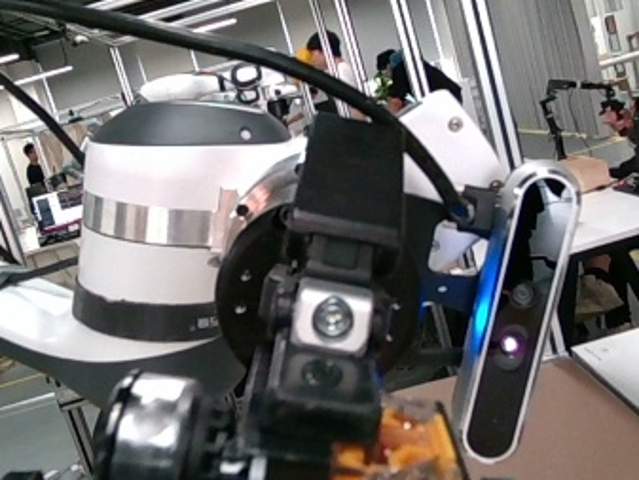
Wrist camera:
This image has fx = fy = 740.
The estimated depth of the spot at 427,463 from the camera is 18.4cm.
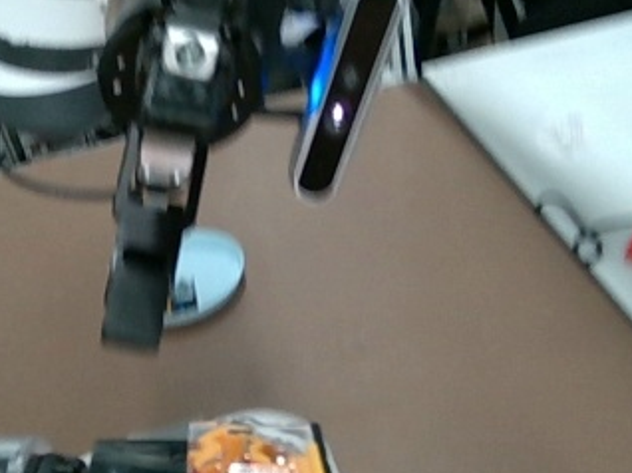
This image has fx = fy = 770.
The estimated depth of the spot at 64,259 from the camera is 113.1cm.
